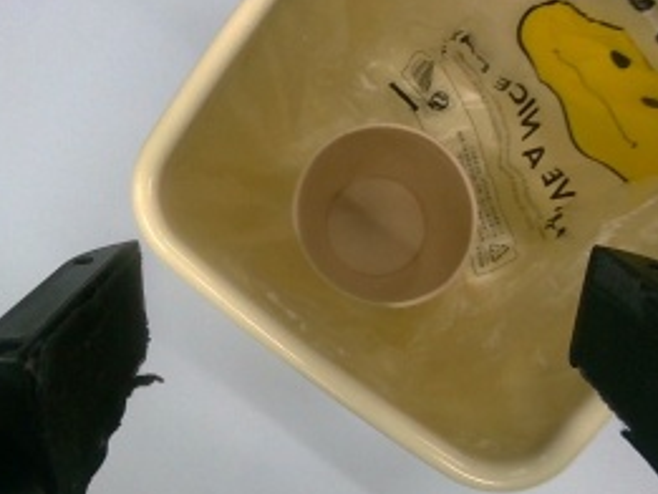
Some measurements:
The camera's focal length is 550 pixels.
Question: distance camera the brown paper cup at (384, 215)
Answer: 295 millimetres

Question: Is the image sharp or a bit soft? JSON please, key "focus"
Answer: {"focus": "a bit soft"}

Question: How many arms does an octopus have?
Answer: An octopus has eight arms.

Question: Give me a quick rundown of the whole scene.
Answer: A tan cup sits inside a cream-colored bin with rounded corners, lined with a plastic bag that has a yellow smiley face and printed text on it. The bin is on a plain, pale surface. Dark gripper jaws are visible at the left and right edges.

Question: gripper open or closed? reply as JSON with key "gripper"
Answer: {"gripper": "open"}

